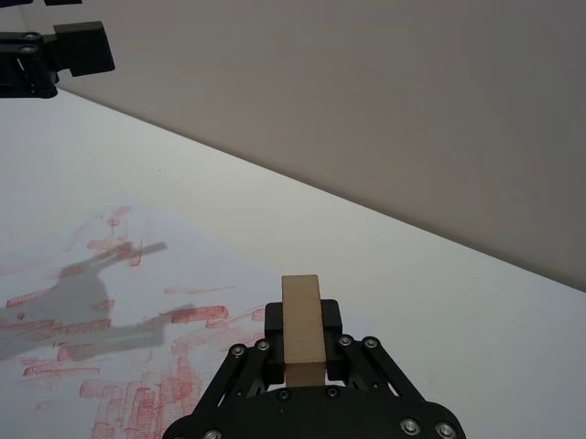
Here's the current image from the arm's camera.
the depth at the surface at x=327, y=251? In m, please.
I'd say 0.344 meters.
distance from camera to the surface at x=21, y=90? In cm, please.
I'd estimate 14.1 centimeters.
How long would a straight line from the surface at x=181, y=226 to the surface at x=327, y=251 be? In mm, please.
Close to 147 millimeters.
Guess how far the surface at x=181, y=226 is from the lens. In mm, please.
Approximately 361 millimeters.
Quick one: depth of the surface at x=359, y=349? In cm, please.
Roughly 14.3 centimeters from the viewpoint.
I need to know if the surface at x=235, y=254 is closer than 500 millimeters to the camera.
Yes
